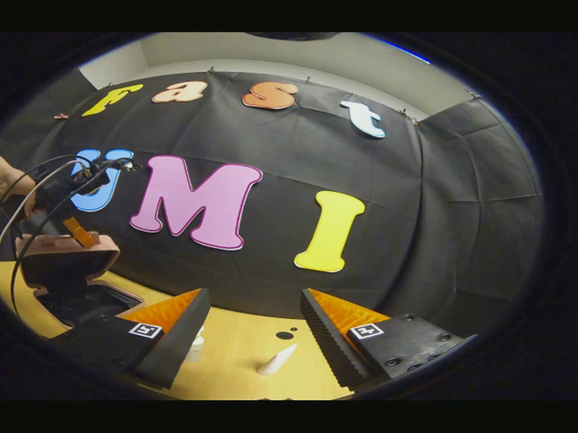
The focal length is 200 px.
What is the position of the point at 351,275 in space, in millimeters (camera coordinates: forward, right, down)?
(603, 222, 226)

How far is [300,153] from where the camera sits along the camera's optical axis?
0.58 metres

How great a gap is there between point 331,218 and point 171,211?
48.2 cm

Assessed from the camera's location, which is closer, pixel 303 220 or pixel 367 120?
pixel 303 220

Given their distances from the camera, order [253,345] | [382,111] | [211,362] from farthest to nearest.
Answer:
[382,111] → [253,345] → [211,362]

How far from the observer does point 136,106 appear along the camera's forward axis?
0.44 m

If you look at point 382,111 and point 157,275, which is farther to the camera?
point 382,111

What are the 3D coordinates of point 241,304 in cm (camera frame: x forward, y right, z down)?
(54.9, -14.5, 33.0)

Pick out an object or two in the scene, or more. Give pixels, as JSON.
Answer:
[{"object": "small white bottle", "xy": [195, 347]}]

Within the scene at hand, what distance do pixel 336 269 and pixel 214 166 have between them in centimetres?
52.8

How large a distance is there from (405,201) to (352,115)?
1.435ft

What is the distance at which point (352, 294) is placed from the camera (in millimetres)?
611

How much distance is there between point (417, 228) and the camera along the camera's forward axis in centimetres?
66.7

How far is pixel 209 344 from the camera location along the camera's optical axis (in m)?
0.36

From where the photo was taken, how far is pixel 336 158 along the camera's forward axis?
605 mm

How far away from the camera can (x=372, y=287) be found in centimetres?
62.8

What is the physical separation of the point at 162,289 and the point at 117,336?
630 millimetres

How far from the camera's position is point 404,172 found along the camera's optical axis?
673mm
